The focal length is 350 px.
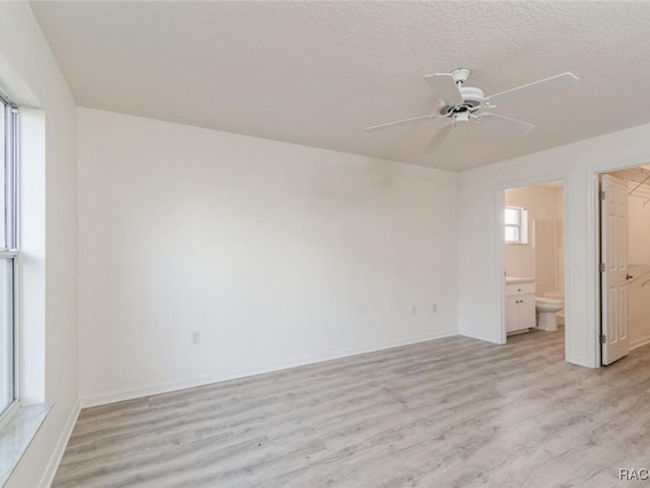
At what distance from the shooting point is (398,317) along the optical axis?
4607mm

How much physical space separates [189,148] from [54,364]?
205cm

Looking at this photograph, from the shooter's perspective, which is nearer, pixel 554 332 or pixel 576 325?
pixel 576 325

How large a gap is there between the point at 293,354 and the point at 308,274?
886mm

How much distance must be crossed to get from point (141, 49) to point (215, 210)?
1.57 m

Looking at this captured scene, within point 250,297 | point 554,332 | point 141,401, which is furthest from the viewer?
point 554,332

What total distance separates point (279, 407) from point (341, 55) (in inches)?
103

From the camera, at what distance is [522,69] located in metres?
2.20

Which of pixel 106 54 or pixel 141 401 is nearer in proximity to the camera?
pixel 106 54

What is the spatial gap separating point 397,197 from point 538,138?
171 centimetres

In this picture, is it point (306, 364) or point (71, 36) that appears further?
point (306, 364)

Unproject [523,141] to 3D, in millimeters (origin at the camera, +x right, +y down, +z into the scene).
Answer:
(2138, -1100, 3686)

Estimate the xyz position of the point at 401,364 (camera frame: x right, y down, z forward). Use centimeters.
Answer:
(84, 133, 382)

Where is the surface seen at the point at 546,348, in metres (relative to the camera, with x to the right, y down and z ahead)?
(2.80, 1.32, 4.32)

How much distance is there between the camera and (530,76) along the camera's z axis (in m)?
2.28

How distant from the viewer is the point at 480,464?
2033mm

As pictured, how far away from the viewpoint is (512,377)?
3372mm

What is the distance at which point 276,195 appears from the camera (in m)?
3.76

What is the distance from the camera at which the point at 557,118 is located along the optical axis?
3.05 m

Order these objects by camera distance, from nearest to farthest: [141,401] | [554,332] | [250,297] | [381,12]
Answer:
[381,12]
[141,401]
[250,297]
[554,332]

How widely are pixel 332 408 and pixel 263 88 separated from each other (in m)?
2.51

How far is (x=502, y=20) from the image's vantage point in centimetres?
175

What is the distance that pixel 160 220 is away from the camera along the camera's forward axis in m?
3.21
